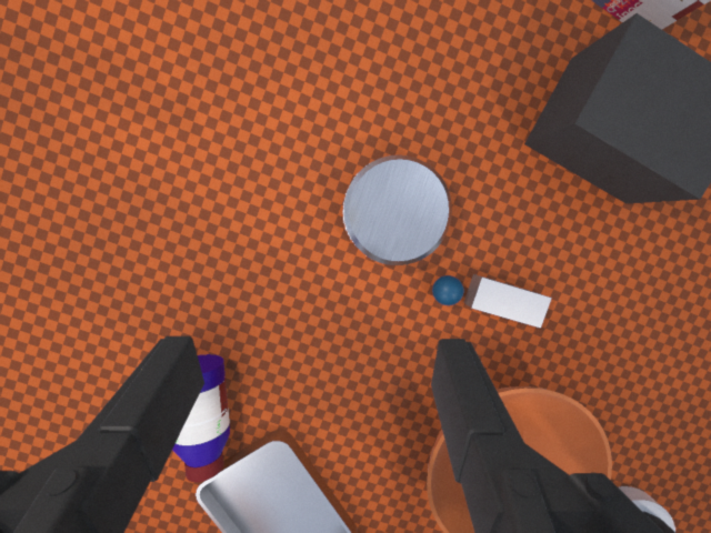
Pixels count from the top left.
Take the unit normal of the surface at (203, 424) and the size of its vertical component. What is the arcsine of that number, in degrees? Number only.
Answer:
60
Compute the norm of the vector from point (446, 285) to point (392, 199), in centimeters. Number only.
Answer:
9
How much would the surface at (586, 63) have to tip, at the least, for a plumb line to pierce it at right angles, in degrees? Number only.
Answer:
90
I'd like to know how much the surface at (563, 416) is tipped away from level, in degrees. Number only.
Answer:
55
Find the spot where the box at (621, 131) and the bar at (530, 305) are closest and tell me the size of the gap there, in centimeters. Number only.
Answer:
11
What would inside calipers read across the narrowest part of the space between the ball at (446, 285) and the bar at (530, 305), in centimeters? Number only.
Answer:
1
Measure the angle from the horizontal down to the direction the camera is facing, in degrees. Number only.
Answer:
82
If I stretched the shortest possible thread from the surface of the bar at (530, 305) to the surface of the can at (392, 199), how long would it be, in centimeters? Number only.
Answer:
5
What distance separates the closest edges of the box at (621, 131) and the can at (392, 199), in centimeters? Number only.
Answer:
9
